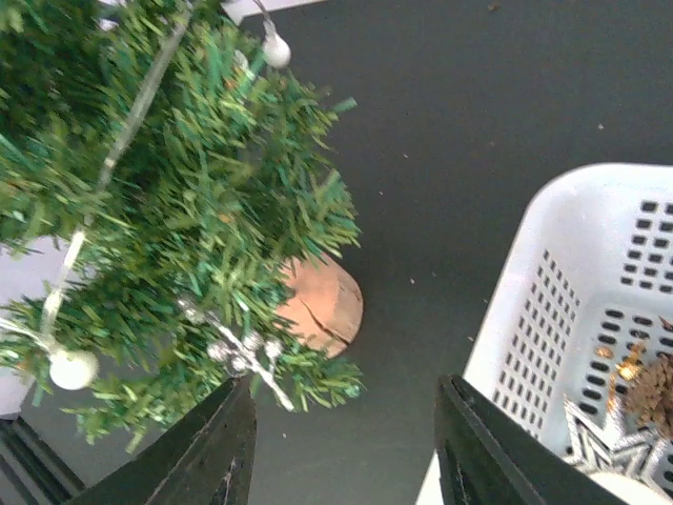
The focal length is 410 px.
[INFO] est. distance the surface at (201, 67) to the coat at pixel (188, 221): Not found.
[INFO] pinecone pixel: (652, 390)
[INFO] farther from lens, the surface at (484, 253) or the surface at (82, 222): The surface at (484, 253).
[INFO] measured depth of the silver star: 242 mm.
